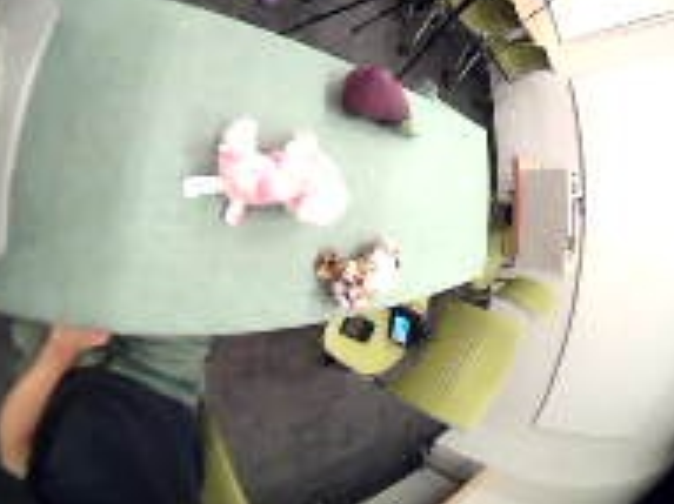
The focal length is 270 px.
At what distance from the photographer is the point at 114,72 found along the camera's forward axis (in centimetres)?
19.7

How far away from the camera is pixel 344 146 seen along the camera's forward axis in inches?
16.27

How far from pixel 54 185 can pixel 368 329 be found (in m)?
1.012

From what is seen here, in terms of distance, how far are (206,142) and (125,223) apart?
0.471 ft

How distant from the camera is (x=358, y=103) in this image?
1.218ft

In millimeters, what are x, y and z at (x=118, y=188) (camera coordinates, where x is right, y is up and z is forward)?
(-252, 60, 239)

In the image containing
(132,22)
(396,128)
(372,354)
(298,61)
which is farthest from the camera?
(372,354)

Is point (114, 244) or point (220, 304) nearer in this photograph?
point (114, 244)

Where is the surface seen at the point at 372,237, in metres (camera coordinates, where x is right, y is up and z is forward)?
(0.064, 0.024, 0.486)

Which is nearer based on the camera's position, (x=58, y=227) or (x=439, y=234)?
(x=58, y=227)

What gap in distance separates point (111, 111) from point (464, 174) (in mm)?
754

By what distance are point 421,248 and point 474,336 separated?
68.8 cm

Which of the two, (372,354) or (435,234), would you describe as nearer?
(435,234)

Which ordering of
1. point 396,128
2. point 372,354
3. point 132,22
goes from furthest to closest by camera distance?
point 372,354 → point 396,128 → point 132,22

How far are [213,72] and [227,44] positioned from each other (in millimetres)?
51

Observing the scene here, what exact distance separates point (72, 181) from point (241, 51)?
0.284 m

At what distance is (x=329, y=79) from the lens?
0.372m

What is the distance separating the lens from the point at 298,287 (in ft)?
1.359

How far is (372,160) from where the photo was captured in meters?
0.453

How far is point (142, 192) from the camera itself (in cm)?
25.7

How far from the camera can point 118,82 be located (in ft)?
0.670

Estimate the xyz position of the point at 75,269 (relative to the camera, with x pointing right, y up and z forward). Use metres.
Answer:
(-0.300, -0.043, 0.226)

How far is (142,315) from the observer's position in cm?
28.6
